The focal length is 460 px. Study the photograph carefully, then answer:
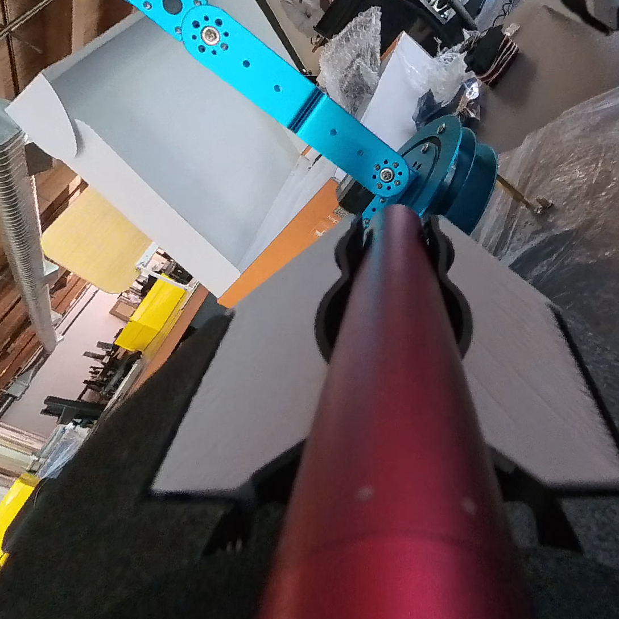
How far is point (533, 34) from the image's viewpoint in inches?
15.76

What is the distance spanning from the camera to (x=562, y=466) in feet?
0.204

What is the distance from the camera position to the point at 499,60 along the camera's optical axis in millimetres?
405

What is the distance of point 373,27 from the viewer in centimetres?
54.7

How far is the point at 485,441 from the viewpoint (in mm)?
66

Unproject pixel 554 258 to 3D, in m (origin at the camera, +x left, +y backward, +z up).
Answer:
(-0.131, -0.221, 0.028)

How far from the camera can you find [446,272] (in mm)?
111

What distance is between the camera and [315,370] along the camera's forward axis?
8.3 centimetres

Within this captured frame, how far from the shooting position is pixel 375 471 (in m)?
0.054

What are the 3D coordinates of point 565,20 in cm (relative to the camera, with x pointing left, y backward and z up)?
(-23.1, -35.4, 26.4)

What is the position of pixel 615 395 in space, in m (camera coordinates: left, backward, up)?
(-0.051, -0.069, -0.014)

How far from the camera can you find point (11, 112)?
46.0 cm
